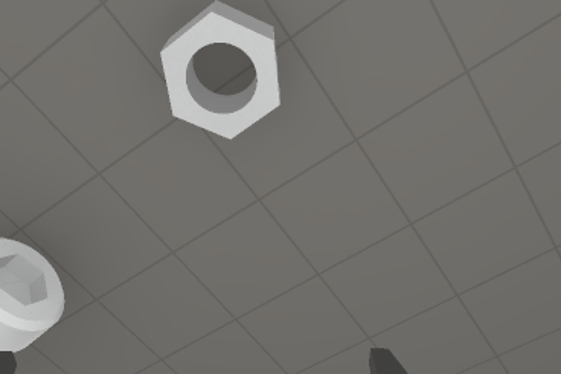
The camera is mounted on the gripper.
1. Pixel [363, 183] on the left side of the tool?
nope
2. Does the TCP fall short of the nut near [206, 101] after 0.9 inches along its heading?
yep
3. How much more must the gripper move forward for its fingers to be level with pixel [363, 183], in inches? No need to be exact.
2 inches from the fingertips.
